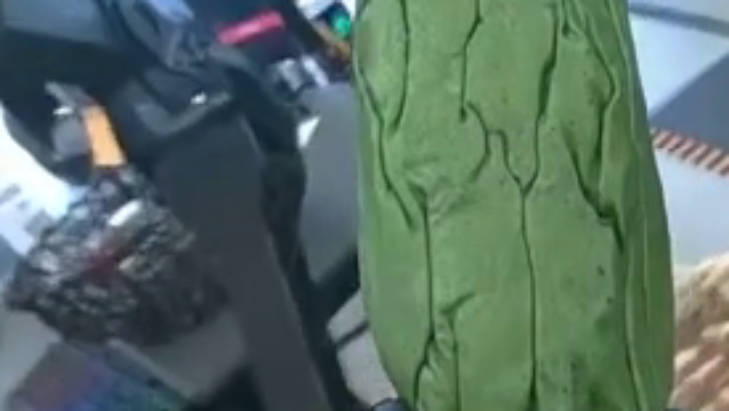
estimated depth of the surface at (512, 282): 0.093 meters.
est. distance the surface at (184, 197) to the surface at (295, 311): 0.091 meters.
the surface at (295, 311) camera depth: 0.480 meters.
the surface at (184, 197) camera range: 0.501 meters.
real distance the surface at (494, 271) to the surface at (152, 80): 0.414 meters.
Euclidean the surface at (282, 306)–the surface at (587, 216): 0.398 meters.
